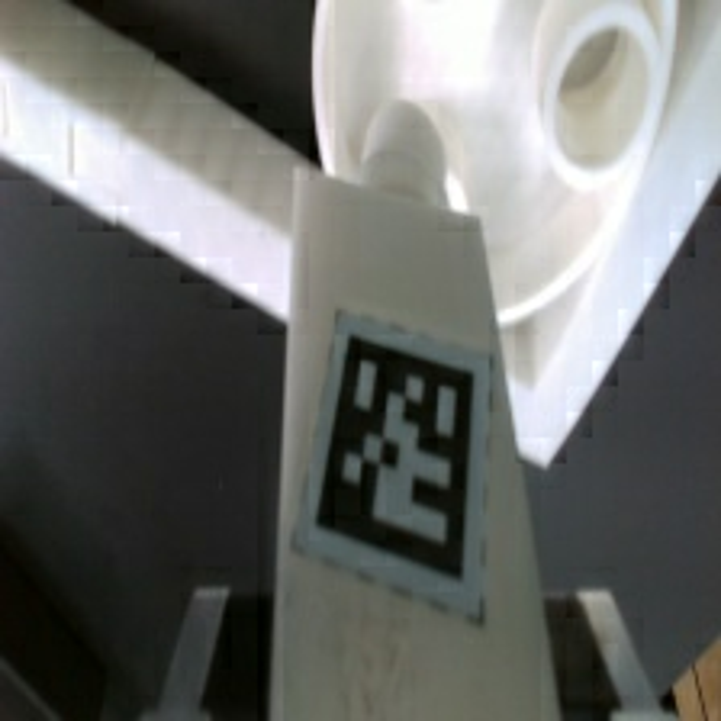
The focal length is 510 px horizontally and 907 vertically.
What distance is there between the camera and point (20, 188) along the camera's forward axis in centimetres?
20.9

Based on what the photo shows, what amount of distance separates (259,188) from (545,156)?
0.099m

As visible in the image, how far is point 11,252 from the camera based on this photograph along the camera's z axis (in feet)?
0.728

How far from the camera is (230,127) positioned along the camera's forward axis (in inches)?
7.34

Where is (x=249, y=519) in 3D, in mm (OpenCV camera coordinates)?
(-65, 52, 283)

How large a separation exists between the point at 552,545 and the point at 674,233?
0.454 feet

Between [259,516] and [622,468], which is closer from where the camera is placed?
[622,468]

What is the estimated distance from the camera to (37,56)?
0.541 feet

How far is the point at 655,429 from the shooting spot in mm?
235

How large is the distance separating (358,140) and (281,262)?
0.036 metres

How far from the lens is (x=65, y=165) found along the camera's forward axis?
0.169m

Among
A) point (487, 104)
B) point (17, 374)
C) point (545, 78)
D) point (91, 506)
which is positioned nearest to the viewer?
point (545, 78)

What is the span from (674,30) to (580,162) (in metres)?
0.030

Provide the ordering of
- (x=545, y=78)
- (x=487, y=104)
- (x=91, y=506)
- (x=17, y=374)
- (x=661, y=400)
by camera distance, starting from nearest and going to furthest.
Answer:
(x=545, y=78), (x=487, y=104), (x=661, y=400), (x=17, y=374), (x=91, y=506)

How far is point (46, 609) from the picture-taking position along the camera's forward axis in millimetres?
336

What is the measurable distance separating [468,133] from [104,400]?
0.192 m

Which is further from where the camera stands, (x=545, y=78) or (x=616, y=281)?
(x=616, y=281)

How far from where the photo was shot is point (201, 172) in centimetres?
17.3

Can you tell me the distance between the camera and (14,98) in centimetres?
16.1

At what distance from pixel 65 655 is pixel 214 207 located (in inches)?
10.65

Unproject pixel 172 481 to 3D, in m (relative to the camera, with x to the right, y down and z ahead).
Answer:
(-0.104, 0.038, 0.275)

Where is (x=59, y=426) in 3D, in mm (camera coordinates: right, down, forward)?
(-158, 21, 264)

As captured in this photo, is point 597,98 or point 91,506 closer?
point 597,98
